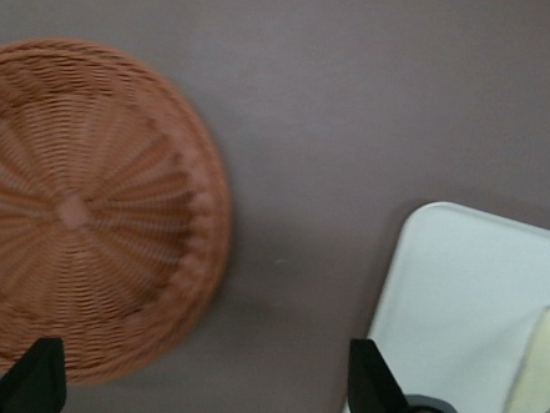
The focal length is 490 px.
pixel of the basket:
(55,210)
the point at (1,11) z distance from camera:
42.5 centimeters
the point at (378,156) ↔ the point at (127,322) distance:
27.8 centimeters
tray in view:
Yes
